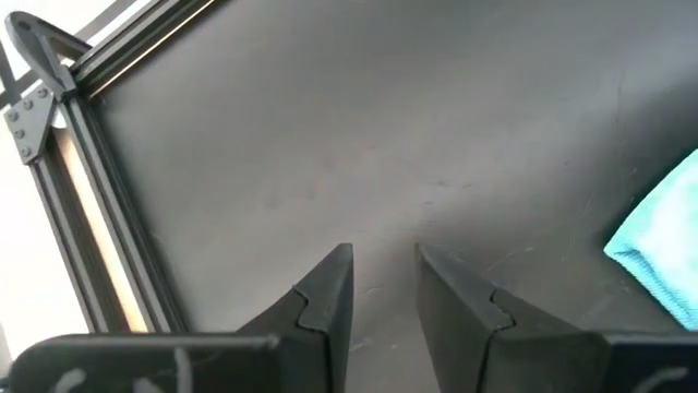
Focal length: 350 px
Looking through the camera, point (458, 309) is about 7 cm away.
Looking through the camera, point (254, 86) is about 30 cm away.
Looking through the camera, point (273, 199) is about 29 cm away.
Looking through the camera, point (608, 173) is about 23 cm away.
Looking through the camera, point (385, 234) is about 26 cm away.
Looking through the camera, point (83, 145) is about 32 cm away.
